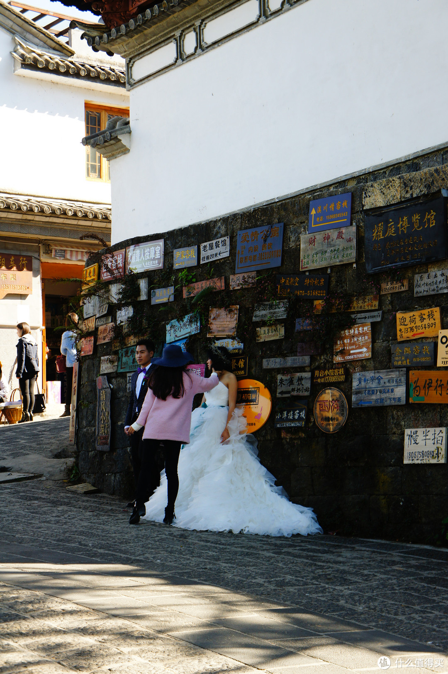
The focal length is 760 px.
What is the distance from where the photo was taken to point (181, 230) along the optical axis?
899 centimetres

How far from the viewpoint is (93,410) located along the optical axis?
397 inches

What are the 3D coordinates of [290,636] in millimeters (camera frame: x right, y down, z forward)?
(334, 1504, 3795)

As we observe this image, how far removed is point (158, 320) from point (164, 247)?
89 cm

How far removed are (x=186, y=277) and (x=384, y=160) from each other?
2.57 metres

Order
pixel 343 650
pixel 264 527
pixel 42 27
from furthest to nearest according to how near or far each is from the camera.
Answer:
pixel 42 27 → pixel 264 527 → pixel 343 650

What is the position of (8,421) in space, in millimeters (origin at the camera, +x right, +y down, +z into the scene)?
(-4378, 1722, 15383)

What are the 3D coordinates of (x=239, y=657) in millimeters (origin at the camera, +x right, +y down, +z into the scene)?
(71, 1468, 3465)

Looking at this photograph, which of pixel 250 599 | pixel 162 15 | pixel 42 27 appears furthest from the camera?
pixel 42 27

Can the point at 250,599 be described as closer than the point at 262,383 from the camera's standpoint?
Yes

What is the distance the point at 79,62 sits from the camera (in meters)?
20.0

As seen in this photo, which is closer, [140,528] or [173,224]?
[140,528]

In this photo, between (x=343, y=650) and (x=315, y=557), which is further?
(x=315, y=557)

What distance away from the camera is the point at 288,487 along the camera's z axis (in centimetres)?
738

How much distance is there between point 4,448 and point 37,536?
6.28m

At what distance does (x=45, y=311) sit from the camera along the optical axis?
21.3m

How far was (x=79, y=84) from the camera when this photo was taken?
1986 cm

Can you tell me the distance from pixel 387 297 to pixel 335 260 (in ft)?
2.27

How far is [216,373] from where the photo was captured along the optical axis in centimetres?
801

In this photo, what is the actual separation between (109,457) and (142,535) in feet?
10.3

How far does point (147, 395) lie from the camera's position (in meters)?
7.49

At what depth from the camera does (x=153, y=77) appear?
12086 mm

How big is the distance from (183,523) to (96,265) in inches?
179
